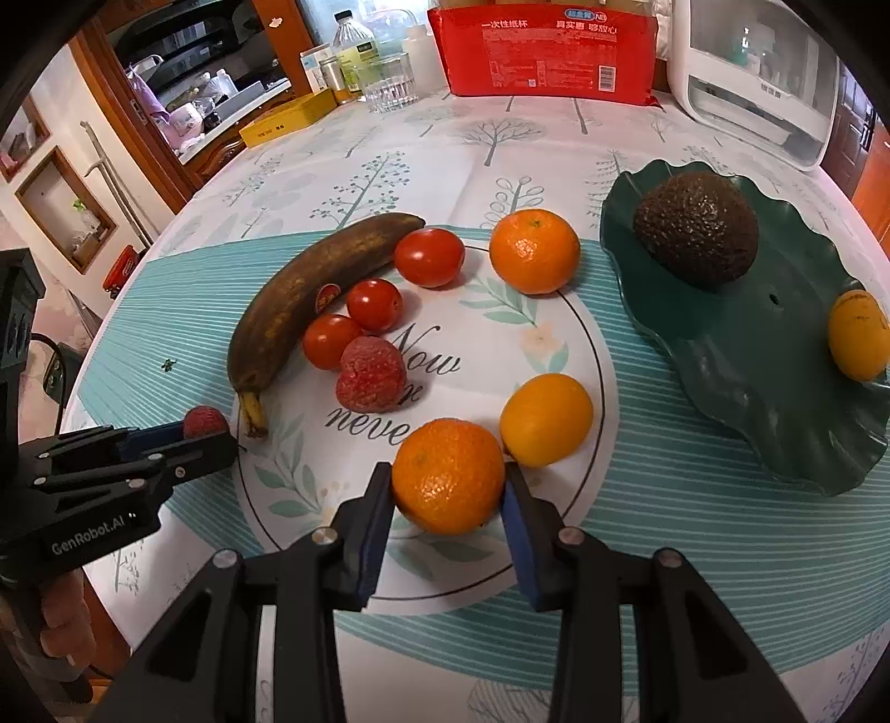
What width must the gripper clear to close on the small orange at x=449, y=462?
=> approx. 3.5 centimetres
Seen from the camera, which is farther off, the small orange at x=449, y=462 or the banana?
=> the banana
